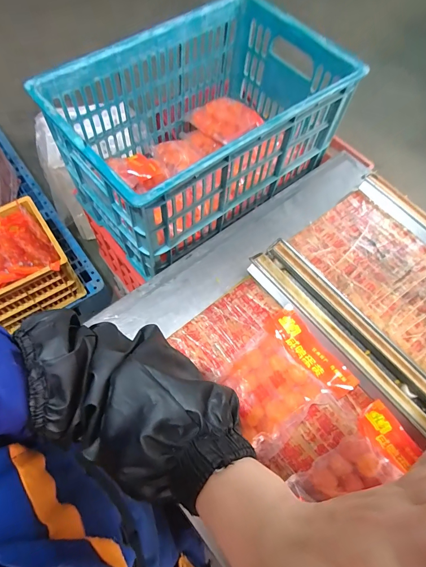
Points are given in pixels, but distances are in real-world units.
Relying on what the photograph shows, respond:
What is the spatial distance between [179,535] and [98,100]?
0.755 metres

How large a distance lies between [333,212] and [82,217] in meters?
1.092

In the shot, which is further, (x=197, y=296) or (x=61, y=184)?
(x=61, y=184)

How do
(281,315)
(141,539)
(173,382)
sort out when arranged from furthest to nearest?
(281,315) → (141,539) → (173,382)

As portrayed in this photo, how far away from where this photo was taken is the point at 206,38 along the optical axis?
0.680 meters

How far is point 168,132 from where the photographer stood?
79.0 cm

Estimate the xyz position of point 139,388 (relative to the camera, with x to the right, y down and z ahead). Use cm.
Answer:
(-4.9, 7.1, 20.6)

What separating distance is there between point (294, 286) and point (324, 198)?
219 millimetres

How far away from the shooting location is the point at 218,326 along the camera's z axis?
0.503m

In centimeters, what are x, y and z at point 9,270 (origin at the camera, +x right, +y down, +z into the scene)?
(-62.7, -3.5, 96.8)

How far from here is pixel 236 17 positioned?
68.4cm

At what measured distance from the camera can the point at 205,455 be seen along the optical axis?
0.184 metres

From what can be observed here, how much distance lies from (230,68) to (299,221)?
1.329ft

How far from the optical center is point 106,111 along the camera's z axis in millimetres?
657

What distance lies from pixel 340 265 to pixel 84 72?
538mm

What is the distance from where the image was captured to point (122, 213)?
1.716 feet

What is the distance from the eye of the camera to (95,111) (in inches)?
25.38

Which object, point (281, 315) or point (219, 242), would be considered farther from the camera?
point (219, 242)

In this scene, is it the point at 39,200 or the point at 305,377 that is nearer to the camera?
the point at 305,377

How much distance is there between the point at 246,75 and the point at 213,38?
4.98 inches

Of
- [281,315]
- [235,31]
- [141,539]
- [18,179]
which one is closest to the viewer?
[141,539]

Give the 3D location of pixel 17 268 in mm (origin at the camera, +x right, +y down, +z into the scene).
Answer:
(-604, -42, 972)

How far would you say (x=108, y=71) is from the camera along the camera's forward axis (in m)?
0.598
